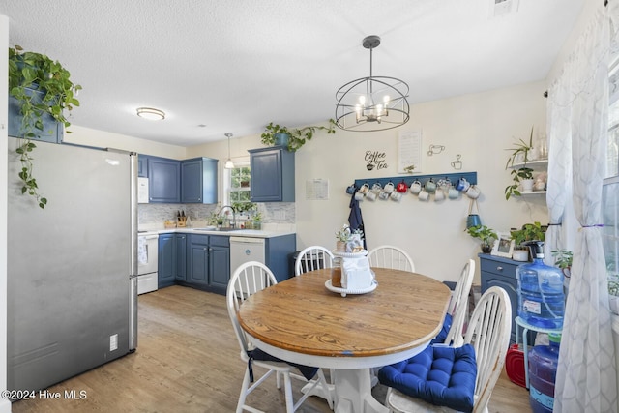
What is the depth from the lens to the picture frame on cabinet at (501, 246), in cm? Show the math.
Edges: (505, 234), (501, 257)
Real size parallel to the image plane ≈ 20.8 cm
Apparent size = √((505 - 501)² + (257 - 234)²) = 23 px
Focal length ≈ 290 px
Distance from the camera = focal length · real size / apparent size = 290 · 20.8 / 23 = 262.3 cm
